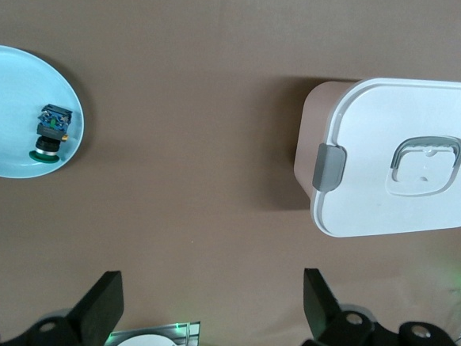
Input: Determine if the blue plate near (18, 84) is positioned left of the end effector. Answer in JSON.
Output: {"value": true}
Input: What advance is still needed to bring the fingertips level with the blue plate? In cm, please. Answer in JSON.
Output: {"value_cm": 26.0}
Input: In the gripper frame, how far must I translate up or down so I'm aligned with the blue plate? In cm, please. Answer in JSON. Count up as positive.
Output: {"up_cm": 14.2}
